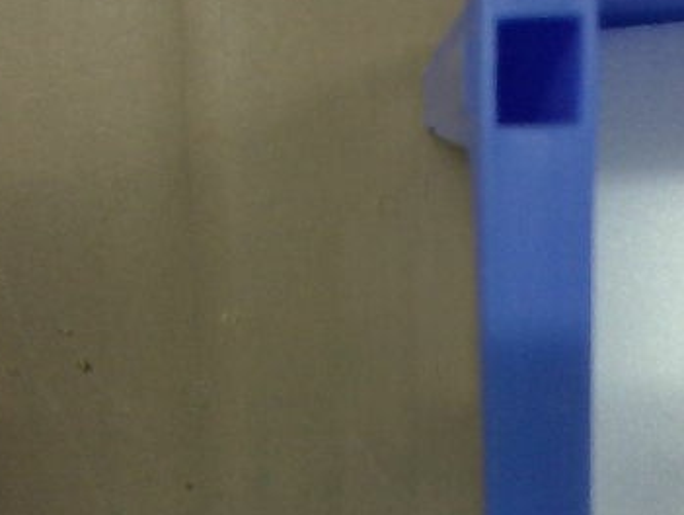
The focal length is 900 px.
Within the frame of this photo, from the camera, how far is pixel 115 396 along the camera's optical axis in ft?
0.776

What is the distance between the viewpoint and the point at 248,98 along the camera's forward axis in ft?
0.732

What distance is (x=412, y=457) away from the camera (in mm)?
235

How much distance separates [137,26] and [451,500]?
0.143m

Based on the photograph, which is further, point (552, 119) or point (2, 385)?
point (2, 385)

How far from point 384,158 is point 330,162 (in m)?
0.013

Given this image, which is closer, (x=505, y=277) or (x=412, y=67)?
(x=505, y=277)

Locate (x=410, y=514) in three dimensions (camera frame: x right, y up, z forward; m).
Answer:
(0.018, -0.068, 0.237)

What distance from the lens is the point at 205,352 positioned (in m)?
0.234

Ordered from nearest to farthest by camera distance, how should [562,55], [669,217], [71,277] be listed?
[562,55]
[669,217]
[71,277]

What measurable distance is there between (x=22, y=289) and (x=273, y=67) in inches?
3.32

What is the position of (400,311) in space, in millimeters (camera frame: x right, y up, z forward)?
(15, -14, 229)

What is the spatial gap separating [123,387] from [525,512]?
0.515 ft

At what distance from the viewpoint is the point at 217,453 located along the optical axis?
0.237 metres

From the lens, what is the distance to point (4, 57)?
225mm

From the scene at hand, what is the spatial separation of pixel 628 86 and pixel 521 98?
0.413ft

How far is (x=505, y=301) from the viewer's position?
0.094 meters

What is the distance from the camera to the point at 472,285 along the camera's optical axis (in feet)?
0.748

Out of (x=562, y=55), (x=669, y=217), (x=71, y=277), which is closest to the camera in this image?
(x=562, y=55)

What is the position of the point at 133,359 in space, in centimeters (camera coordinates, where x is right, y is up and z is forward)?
(-5.3, -2.6, 23.5)

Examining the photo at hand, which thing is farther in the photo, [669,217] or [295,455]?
[295,455]

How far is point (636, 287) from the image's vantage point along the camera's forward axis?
211mm
